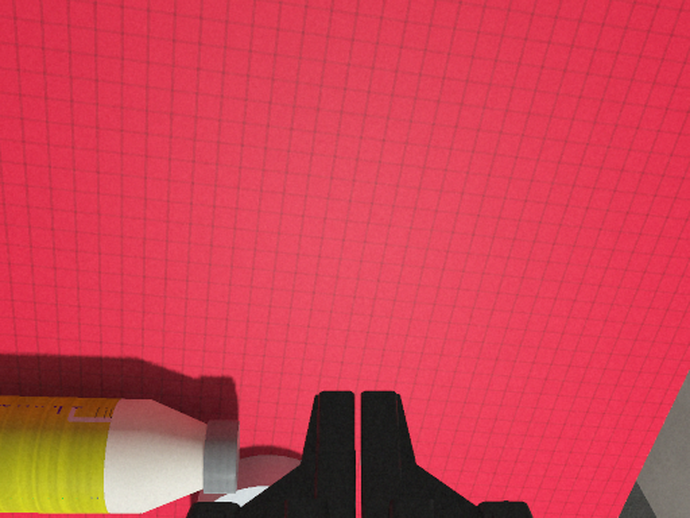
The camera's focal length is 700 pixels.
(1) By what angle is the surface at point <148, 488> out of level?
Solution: about 23°
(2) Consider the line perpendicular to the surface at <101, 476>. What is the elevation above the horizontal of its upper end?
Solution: about 66°
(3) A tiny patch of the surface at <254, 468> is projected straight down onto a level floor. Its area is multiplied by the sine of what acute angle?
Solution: about 0°
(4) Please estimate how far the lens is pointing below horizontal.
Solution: about 61°
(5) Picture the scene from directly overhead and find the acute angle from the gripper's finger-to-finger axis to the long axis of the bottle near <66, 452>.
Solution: about 6°
